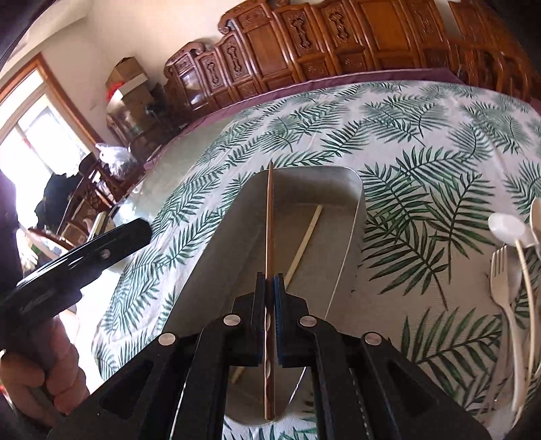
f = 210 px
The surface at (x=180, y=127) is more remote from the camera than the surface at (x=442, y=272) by 1.38m.
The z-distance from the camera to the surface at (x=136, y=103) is 1.29m.
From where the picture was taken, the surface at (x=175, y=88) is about 1.35m away.
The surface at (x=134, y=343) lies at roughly 0.22m from the camera.
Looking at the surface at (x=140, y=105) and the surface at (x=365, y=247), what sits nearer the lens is the surface at (x=365, y=247).
